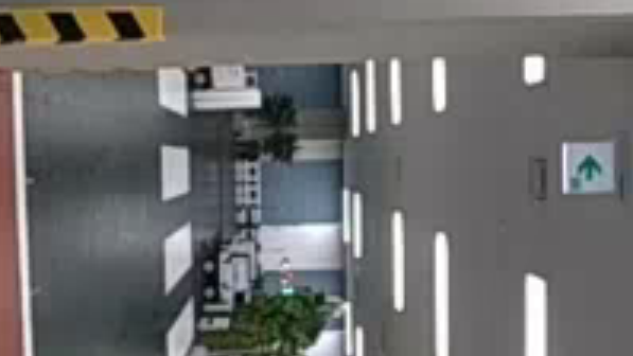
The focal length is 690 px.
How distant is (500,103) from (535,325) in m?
1.569

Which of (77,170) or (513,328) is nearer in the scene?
(77,170)

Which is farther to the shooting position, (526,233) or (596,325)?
(526,233)

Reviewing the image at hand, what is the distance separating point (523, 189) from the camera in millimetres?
4493

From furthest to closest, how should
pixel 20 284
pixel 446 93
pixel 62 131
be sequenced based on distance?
pixel 446 93, pixel 62 131, pixel 20 284

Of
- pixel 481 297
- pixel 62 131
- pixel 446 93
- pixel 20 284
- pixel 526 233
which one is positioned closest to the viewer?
pixel 20 284

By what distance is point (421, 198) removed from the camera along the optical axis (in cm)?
765.5

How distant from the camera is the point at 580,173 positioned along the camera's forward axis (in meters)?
3.144

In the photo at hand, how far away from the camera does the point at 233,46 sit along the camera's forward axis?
243.0 cm

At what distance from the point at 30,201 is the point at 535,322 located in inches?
116.12

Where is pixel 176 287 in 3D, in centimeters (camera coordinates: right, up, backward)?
(-152.4, -119.3, -737.1)

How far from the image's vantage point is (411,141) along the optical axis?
8.147m

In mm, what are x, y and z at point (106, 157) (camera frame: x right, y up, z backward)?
(-1434, 140, -4614)

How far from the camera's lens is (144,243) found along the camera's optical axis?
5.816 m

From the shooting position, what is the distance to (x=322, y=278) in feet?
43.915

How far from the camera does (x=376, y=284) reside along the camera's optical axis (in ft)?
35.263

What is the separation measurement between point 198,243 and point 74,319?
5406 millimetres

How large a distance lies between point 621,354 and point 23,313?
9.028ft

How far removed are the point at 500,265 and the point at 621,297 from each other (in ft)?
5.678

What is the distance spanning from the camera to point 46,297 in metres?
3.378

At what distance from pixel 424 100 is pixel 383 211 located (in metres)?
3.162

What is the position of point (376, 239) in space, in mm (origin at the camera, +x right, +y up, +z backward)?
(914, -965, -10747)
